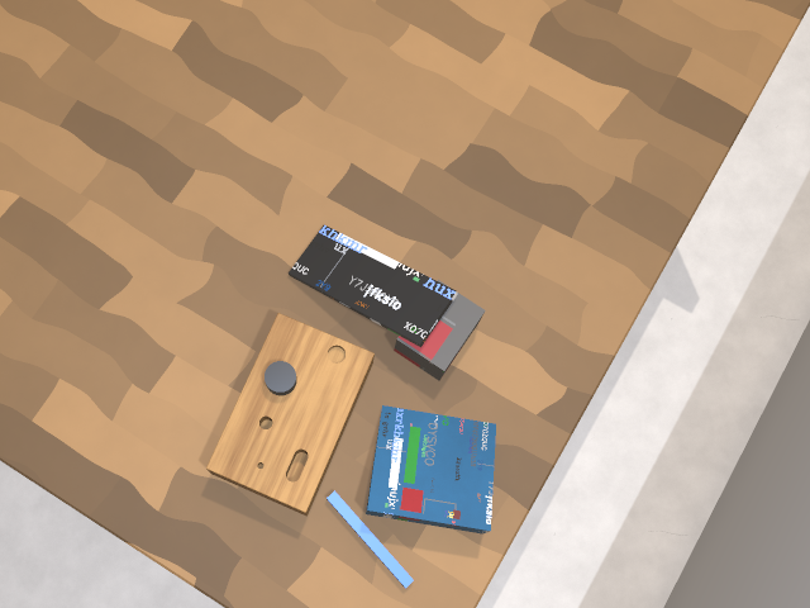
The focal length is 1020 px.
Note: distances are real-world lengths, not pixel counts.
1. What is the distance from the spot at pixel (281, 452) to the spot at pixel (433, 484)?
About 12.2 centimeters.
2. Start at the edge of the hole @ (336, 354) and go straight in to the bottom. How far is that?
About 0.6 centimeters.
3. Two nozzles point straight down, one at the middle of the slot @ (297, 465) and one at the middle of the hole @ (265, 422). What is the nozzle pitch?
About 4.2 centimeters.
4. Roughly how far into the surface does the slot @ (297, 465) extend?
About 1.9 centimeters.
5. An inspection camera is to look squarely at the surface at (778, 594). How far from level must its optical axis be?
About 0 deg.
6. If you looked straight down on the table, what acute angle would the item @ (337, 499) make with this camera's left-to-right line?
About 47 deg.
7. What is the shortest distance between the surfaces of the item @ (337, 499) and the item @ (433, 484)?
About 0.7 centimeters.
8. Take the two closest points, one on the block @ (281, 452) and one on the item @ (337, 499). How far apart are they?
About 0.9 centimeters.
